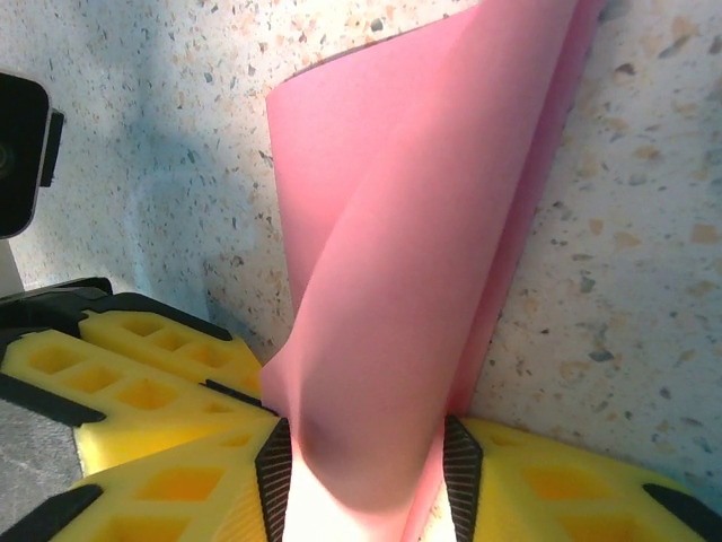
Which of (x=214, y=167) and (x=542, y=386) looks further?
(x=214, y=167)

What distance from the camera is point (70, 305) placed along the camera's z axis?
4.76 inches

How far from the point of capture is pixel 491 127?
2.78 inches

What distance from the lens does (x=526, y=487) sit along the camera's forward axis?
0.063 metres

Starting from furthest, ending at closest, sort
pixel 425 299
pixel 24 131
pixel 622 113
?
pixel 24 131 > pixel 425 299 > pixel 622 113

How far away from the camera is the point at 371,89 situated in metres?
0.089

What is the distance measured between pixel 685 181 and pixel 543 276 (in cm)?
2.4

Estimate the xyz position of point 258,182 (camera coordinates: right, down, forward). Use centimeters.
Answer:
(-2.8, -2.6, 12.1)

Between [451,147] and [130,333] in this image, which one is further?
[130,333]

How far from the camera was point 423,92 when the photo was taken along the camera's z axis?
0.080 meters

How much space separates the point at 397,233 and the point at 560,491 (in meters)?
0.051

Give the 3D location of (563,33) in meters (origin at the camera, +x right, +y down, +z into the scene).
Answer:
(0.029, -0.035, 0.062)

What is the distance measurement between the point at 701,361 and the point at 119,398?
104 mm

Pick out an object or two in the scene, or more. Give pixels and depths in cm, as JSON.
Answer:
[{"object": "paper", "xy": [406, 226], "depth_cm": 8.2}]

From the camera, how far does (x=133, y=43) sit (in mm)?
153

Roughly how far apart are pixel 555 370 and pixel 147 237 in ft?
0.530

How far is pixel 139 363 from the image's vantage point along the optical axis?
104 millimetres

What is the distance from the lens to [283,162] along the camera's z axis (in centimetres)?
11.0
